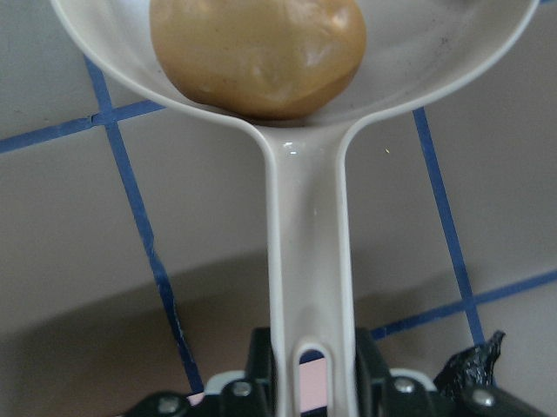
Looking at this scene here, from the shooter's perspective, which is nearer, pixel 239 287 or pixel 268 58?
pixel 268 58

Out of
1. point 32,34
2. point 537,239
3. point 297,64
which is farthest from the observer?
point 537,239

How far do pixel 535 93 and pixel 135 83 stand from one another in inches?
13.17

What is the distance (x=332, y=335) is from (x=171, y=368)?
234 mm

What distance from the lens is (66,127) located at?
12.53 inches

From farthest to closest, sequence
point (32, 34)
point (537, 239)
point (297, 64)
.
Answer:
1. point (537, 239)
2. point (32, 34)
3. point (297, 64)

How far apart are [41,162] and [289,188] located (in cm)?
25.3

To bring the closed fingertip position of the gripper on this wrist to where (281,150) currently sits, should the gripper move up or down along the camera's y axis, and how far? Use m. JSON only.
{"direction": "up", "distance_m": 0.080}

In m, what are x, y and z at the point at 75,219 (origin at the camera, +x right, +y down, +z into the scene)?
(-0.163, 0.009, 0.322)

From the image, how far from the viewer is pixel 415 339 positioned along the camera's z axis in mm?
349

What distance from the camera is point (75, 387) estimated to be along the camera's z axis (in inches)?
12.88

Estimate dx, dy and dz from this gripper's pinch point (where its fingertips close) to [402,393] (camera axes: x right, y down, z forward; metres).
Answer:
(0.021, -0.007, -0.051)

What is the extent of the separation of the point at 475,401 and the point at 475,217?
276 mm

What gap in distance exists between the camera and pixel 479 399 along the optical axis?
103 millimetres

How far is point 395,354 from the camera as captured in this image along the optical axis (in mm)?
347

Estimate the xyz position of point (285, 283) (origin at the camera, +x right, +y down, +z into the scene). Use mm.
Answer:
(2, 28, 149)

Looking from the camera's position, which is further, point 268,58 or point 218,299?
point 218,299

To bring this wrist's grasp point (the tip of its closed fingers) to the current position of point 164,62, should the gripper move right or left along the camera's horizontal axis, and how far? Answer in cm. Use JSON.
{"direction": "left", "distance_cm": 6.9}

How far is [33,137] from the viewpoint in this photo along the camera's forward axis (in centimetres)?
31.7

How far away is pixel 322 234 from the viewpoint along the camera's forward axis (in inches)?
6.03

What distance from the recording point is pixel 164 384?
33.3 cm

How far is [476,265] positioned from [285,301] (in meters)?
0.263

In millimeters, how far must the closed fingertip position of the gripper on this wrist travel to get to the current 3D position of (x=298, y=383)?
18

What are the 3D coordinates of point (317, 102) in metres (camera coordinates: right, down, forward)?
(0.018, -0.051, 0.197)

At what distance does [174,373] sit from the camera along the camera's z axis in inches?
13.11

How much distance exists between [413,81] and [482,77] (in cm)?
18.0

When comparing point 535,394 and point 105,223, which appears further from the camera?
point 535,394
